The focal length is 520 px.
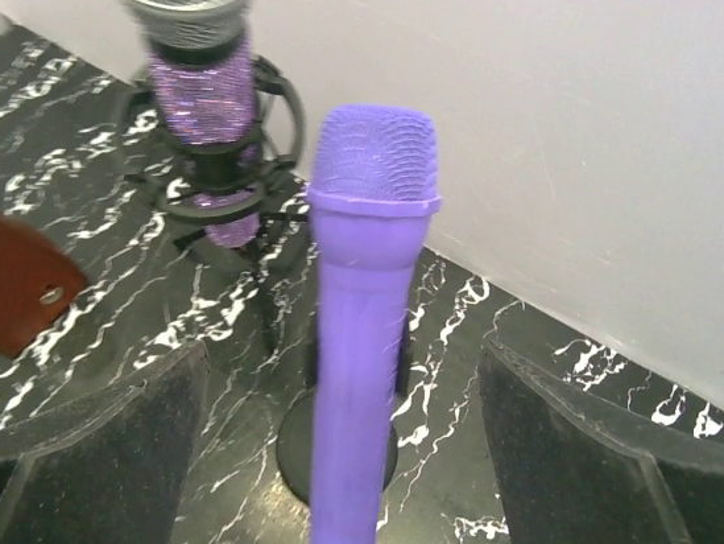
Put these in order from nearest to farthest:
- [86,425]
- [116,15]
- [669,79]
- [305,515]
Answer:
[86,425]
[669,79]
[305,515]
[116,15]

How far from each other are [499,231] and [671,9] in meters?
0.240

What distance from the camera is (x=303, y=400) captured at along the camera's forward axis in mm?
481

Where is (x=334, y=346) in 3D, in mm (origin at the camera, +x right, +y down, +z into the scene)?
(-11, 29, 200)

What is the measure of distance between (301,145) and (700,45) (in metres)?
0.237

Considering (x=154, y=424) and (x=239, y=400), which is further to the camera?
(x=239, y=400)

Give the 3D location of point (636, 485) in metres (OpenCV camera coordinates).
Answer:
(0.037, 0.029, 0.070)

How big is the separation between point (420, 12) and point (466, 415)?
1.142 ft

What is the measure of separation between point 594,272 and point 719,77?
0.207m

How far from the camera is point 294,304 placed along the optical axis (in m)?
0.535

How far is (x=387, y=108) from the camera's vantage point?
6.88 inches

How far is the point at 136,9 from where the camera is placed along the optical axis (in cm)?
16.6

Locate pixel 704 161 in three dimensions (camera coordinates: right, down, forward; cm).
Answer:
(22.9, -7.4, 35.1)

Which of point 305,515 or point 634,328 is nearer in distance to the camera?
point 305,515

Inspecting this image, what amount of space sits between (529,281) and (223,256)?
0.323 metres

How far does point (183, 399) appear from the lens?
0.127 meters

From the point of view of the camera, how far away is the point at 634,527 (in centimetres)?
7.0

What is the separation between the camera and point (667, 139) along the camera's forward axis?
13.91 inches

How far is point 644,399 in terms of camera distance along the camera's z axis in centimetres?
51.3

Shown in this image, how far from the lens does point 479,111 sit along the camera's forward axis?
0.421m

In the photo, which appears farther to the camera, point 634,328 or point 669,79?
point 634,328

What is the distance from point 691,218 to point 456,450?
0.890 feet

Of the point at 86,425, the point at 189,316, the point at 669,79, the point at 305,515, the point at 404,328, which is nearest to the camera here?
the point at 86,425
